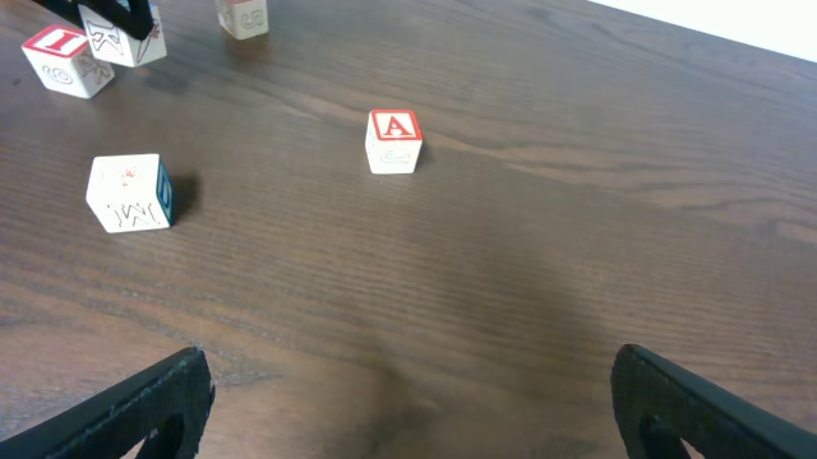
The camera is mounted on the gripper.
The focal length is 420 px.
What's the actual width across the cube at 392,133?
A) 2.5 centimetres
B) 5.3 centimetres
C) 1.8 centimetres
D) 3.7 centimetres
D)
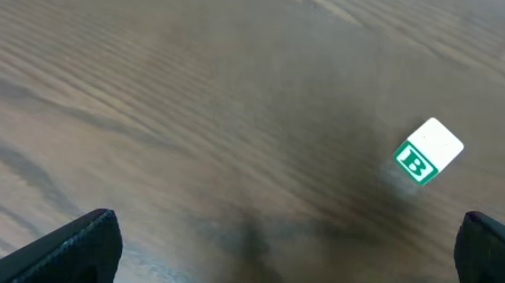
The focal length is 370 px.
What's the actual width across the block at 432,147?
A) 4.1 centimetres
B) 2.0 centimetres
A)
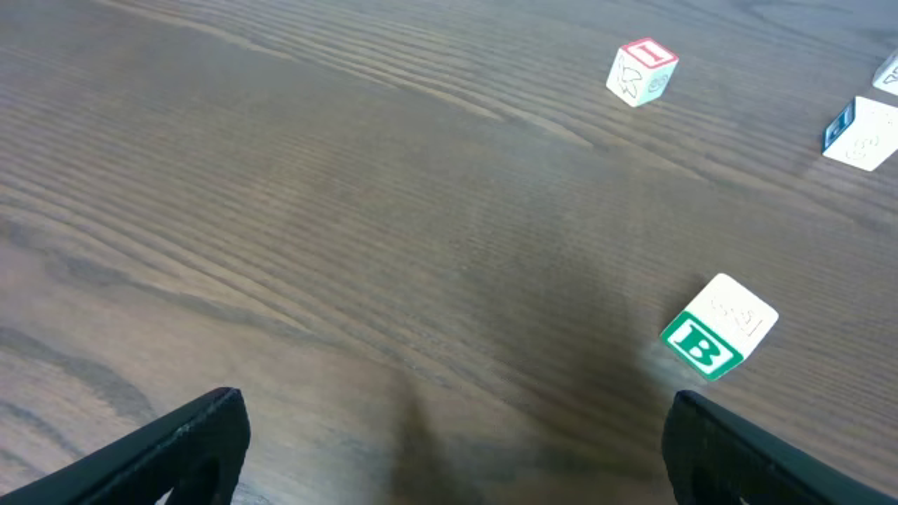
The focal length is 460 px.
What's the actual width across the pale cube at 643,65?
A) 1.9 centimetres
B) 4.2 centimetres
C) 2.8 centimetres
B)
